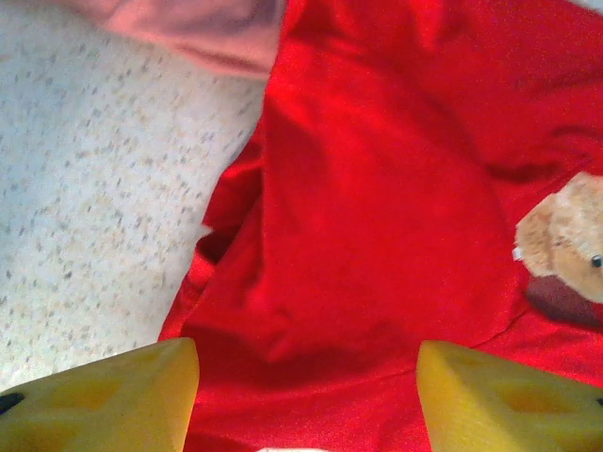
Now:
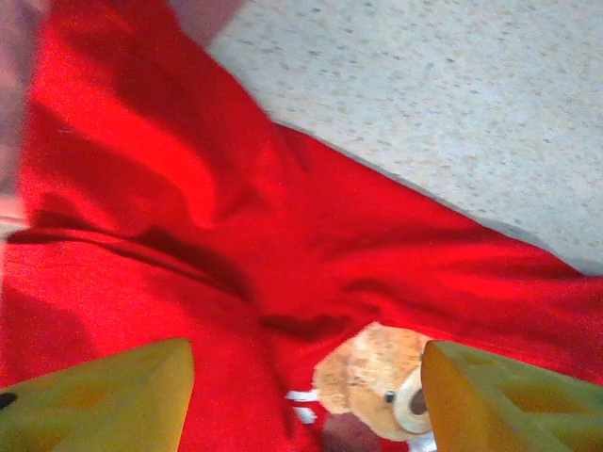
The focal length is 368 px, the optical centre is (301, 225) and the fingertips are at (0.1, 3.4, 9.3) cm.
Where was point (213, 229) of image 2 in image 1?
[435, 55]
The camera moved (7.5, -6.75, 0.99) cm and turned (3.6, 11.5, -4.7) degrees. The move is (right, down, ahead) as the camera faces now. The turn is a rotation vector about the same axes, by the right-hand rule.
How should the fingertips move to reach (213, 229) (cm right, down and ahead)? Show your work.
Match in image 1: (435, 55)
Lens distortion: small
With the camera's turn undone = (435, 55) rotated by (-3.6, -11.5, 4.7) degrees = (365, 98)
Disparity in x = 365 - 213 = 152 px
Pixels from centre = 365 - 301 = 64 px
Depth = (focal length · move right - pixels from centre · move ahead) / disparity = (368 · 7.5 - 64 · 0.99) / 152 = (2760 - 63.36) / 152 = 2696.64 / 152 = 17.7 cm
Right of the camera = (x - centre x) · depth / focal length = (213 - 301) · 17.7 / 368 = -4.2 cm
Down from the camera = (y - centre y) · depth / focal length = (229 - 225) · 17.7 / 368 = 0.2 cm
Offset = (right, down, depth) - fingertips = (-4.2, 0.2, 17.7) - (0.1, 3.4, 9.3) = (-4.3, -3.2, 8.4) cm
Between the fingers? no
